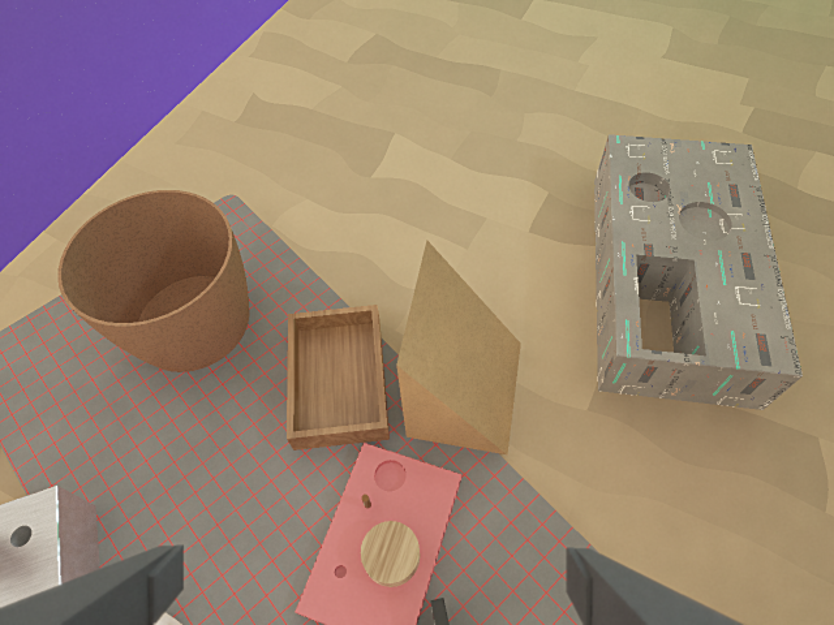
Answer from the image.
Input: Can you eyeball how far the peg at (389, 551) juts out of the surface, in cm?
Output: 1.5
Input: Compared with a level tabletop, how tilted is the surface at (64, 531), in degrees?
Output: 89
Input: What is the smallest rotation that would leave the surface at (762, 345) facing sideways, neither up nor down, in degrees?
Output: 90
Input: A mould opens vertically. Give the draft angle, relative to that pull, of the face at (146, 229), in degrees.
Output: 6
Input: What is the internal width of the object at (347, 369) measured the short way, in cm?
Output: 5.7
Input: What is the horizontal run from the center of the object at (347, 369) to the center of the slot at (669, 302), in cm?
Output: 22.9
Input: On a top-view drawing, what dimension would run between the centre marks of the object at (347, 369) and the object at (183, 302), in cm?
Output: 13.0
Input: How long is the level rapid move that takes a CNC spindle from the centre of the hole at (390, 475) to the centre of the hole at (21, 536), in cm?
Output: 20.9
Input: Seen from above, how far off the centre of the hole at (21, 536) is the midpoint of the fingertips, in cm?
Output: 22.3
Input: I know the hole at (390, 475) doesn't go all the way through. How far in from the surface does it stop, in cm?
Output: 0.5
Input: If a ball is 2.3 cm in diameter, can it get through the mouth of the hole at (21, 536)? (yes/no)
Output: no
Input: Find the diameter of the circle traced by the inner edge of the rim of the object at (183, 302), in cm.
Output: 10.8
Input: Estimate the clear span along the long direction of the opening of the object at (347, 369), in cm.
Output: 8.7
